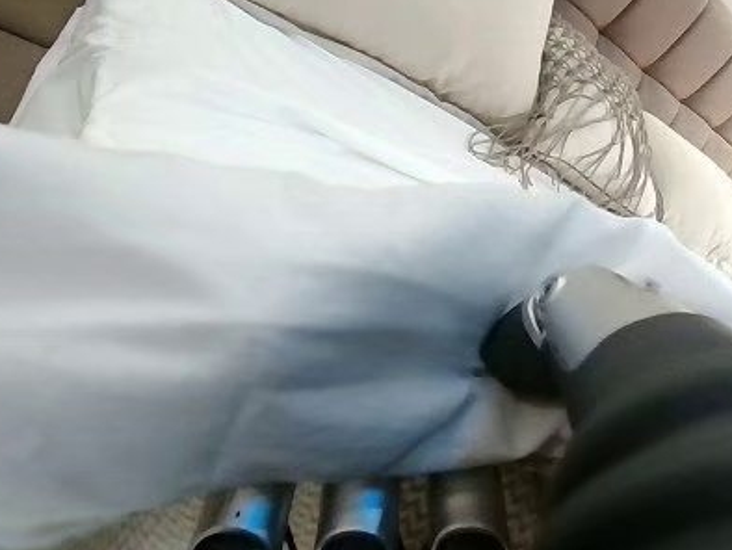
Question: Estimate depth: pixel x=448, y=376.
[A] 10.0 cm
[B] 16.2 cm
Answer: A

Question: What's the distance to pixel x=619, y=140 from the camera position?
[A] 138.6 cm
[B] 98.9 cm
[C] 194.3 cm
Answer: B

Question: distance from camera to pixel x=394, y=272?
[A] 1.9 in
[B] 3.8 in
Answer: B

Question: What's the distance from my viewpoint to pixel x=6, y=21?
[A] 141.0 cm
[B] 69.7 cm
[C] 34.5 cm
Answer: B

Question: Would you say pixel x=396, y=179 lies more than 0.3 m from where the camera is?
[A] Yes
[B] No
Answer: A

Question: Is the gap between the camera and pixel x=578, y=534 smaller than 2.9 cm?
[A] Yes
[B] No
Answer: B

